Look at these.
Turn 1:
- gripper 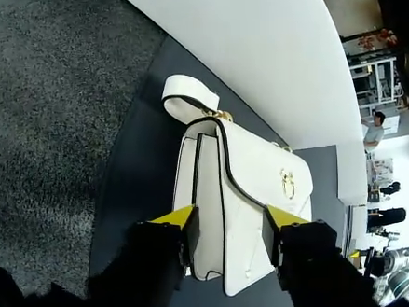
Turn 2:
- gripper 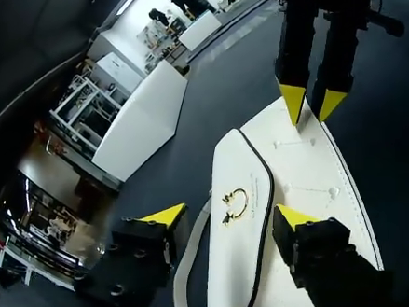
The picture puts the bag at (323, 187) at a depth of 11.6 cm.
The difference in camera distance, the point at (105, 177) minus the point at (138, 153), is 277.6 cm.
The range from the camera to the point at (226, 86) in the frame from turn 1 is 24.0 cm.
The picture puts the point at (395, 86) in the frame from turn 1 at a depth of 227.1 cm.
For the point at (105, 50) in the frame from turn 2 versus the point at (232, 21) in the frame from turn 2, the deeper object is the point at (105, 50) in the frame from turn 2.
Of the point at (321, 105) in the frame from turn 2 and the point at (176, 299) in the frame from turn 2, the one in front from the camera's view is the point at (321, 105) in the frame from turn 2.
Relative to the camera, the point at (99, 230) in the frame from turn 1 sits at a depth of 12.4 cm.
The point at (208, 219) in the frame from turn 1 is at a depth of 12.7 cm.
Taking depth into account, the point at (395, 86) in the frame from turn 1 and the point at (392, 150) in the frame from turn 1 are 278.9 cm apart.
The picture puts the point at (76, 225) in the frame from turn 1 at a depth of 11.3 cm.
